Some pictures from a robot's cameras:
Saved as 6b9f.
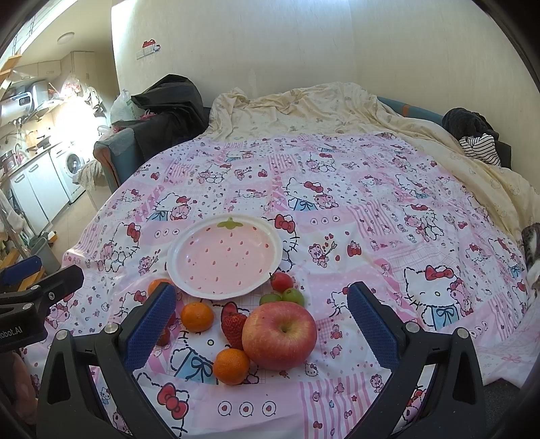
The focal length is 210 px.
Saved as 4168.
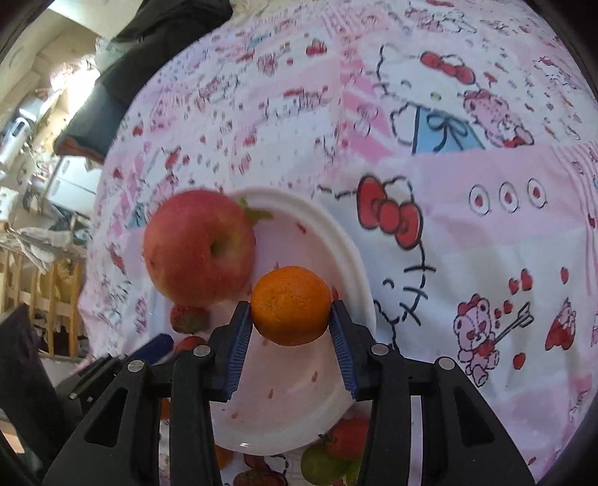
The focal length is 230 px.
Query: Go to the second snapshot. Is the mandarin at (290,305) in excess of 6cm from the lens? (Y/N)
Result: Y.
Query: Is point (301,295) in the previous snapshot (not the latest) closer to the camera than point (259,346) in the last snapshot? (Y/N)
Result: N.
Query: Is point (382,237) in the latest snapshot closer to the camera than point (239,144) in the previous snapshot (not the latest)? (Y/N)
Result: Y.
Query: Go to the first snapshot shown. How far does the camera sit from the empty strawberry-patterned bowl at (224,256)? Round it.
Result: 36cm.
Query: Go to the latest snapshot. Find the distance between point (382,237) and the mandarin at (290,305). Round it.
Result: 6cm.
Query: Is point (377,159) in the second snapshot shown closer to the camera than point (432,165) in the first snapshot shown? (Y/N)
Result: Y.
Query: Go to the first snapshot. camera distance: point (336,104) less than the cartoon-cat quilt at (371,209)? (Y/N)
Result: N.
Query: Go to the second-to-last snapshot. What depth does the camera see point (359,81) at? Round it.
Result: 126cm.
